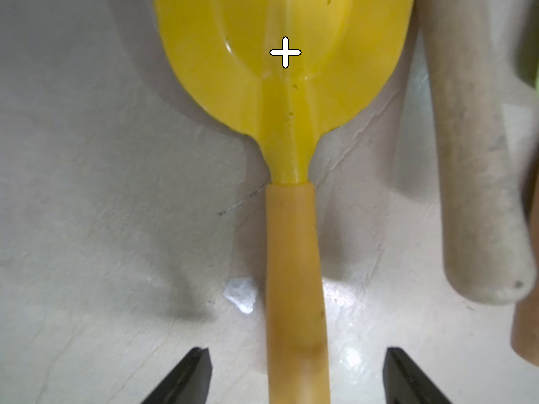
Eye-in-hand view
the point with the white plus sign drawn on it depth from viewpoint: 7.7 cm.
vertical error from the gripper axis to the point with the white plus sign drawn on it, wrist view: Up by 9.4 cm.
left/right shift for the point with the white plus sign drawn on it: Left by 0.4 cm.
